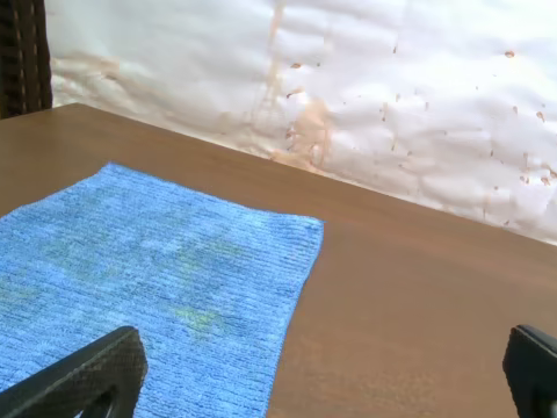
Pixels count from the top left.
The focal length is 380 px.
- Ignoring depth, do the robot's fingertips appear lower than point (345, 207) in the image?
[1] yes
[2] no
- 1
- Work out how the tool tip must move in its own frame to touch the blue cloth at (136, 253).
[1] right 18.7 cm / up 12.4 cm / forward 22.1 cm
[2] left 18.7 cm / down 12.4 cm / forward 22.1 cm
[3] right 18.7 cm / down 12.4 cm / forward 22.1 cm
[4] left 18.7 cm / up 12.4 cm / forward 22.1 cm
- 2
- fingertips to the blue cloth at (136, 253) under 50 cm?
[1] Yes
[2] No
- 1
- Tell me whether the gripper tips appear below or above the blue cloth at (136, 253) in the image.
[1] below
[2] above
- 1
